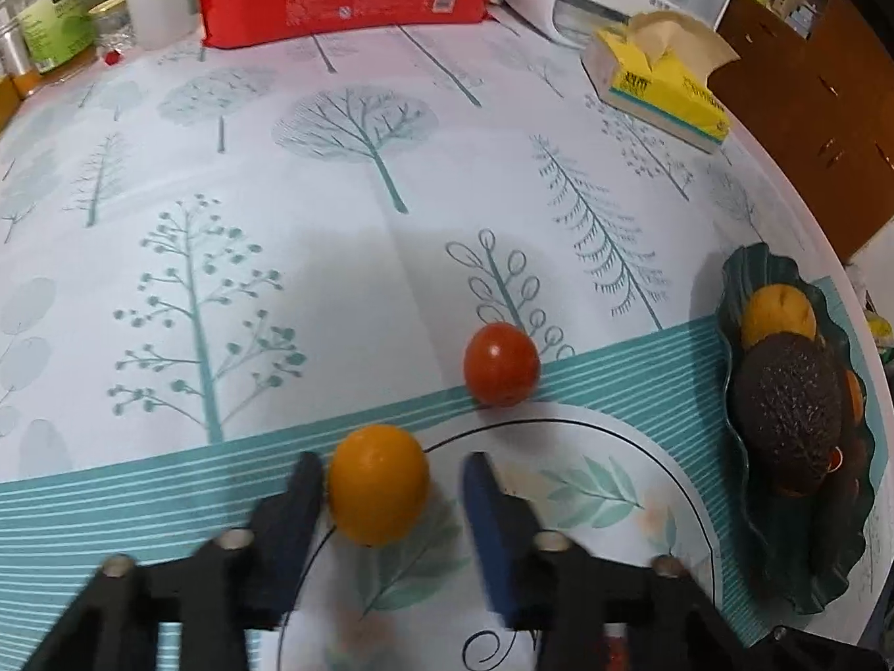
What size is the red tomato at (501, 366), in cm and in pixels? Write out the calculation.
True span ~ 3.0 cm
Opposite edges: (501, 321), (501, 407)
Apparent span = 407 - 321 = 86 px
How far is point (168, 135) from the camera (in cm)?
19.8
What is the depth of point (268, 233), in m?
0.171
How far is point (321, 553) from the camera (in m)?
0.123
